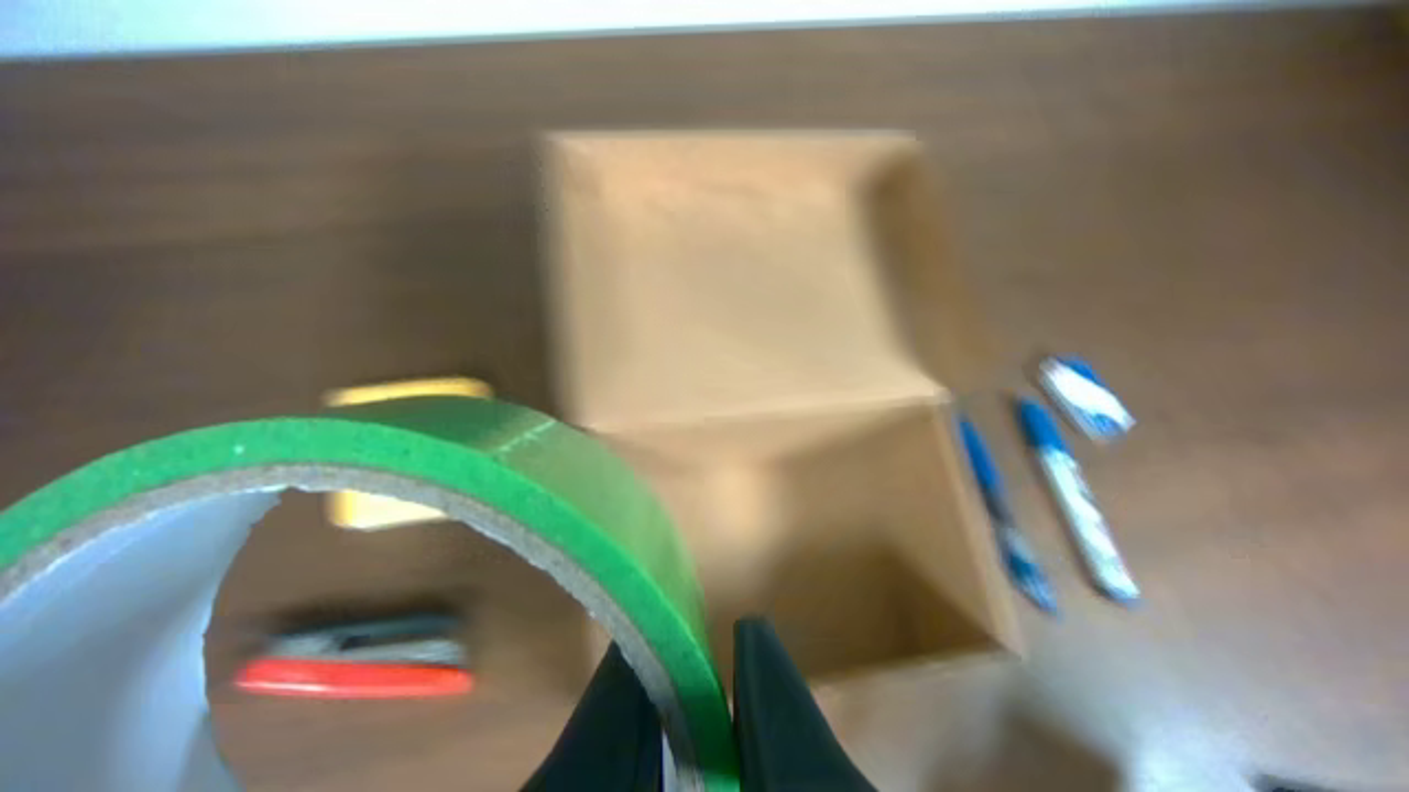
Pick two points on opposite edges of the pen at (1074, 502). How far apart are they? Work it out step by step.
True size ≈ 14.5 cm
Endpoints: (1025, 399), (1122, 601)
Size in the image = √((1122 - 1025)² + (601 - 399)²) = 224 px
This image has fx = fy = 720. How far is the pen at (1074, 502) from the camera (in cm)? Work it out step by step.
Depth = focal length × true size / size in the image = 720 × 14.5 / 224 = 46.6 cm
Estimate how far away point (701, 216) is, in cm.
38.5
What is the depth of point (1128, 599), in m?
0.466
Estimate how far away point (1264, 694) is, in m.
0.460
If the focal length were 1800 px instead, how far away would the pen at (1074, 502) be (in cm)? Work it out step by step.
Depth = focal length × true size / size in the image = 1800 × 14.5 / 224 = 116.5 cm
